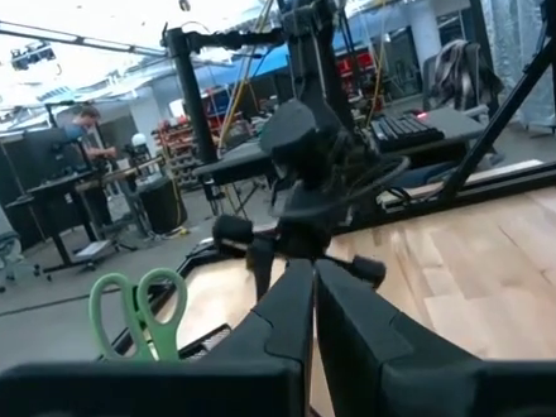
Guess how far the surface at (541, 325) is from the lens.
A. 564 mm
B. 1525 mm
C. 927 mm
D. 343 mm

D. 343 mm

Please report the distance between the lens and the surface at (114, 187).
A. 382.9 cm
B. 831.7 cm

A. 382.9 cm

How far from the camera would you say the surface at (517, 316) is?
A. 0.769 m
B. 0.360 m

B. 0.360 m

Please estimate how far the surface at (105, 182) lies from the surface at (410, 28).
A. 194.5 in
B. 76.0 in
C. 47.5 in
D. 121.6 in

D. 121.6 in

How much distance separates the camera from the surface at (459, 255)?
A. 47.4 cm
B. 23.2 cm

A. 47.4 cm

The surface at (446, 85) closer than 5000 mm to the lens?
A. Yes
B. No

A. Yes

